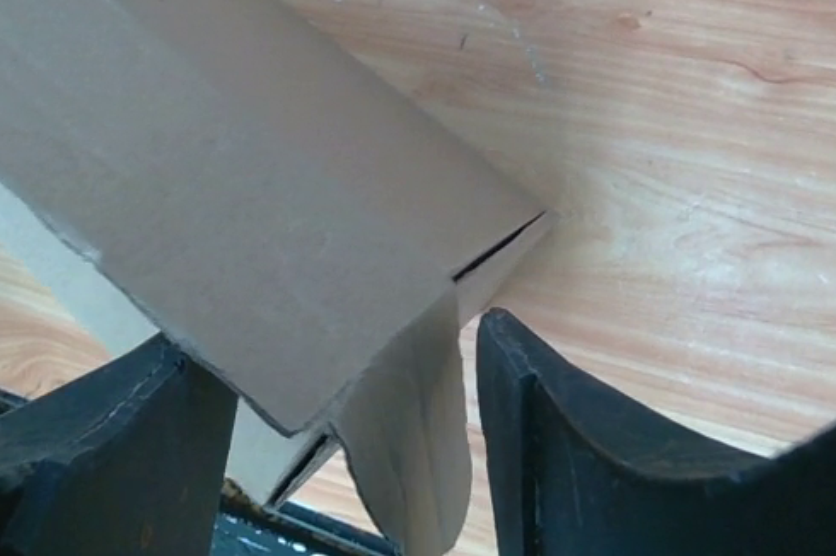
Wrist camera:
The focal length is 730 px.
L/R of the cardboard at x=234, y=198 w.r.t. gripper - left
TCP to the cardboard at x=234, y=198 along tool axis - 0.011 m
